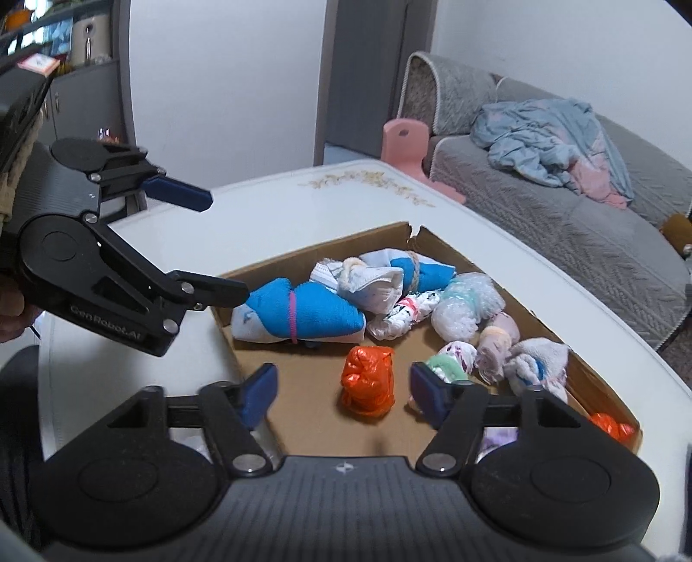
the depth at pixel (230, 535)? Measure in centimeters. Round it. 3 centimeters
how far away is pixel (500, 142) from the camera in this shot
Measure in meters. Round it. 1.02 meters
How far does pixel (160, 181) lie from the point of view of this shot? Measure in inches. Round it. 7 inches
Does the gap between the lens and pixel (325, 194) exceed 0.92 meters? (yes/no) No
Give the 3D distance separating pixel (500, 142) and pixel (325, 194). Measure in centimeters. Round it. 94 centimeters
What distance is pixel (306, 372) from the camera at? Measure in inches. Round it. 10 inches
